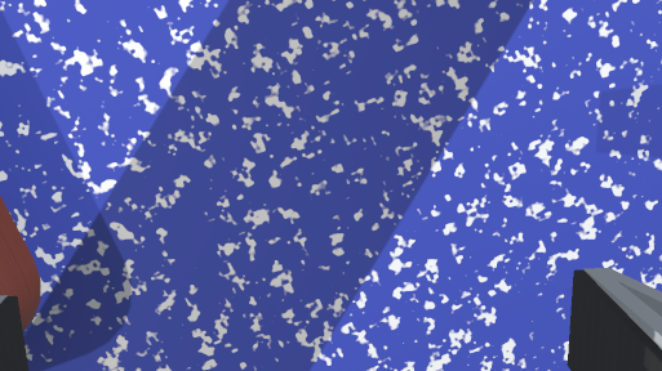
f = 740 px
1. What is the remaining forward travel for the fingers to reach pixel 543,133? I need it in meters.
~0.160 meters
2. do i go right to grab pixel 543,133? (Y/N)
Y
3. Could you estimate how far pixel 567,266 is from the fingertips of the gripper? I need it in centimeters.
~20.0 centimeters
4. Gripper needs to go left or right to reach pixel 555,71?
right
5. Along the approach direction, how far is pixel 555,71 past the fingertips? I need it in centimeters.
~16.0 centimeters
